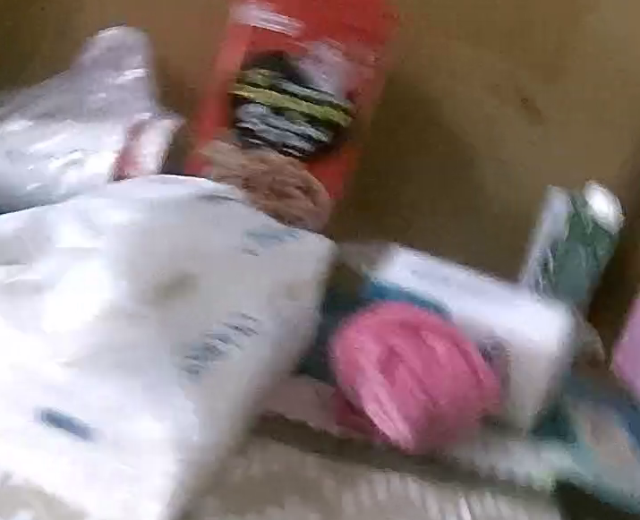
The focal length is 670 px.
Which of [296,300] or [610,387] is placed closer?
[296,300]

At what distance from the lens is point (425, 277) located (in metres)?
0.29

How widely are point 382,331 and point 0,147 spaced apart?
0.27 metres

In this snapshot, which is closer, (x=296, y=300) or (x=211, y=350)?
(x=211, y=350)

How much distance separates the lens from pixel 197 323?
0.629ft

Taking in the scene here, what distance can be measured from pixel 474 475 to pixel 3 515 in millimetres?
181

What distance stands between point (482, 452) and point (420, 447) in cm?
6.1

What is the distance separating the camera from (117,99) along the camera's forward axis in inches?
15.49

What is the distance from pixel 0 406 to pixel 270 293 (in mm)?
99

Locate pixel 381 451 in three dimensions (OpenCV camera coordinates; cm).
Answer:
(2.4, 7.4, 25.1)

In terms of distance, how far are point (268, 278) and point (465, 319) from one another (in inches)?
3.63

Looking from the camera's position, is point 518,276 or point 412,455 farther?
point 518,276

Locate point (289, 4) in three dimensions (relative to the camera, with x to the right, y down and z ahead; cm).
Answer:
(-1.4, -13.6, 33.5)

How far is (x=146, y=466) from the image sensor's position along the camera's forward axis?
0.526ft

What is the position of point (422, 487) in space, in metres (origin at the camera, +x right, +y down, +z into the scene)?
(0.039, 0.083, 0.236)

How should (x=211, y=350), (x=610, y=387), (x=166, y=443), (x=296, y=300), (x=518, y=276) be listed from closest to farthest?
(x=166, y=443)
(x=211, y=350)
(x=296, y=300)
(x=610, y=387)
(x=518, y=276)

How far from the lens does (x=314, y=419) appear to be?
258 millimetres

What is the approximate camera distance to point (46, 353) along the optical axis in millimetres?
161

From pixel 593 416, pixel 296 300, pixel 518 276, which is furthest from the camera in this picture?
pixel 518 276

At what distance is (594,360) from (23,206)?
0.41 m

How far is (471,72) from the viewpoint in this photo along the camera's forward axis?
45.7 centimetres

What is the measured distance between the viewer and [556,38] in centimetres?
45.0

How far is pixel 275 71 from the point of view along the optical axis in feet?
1.12
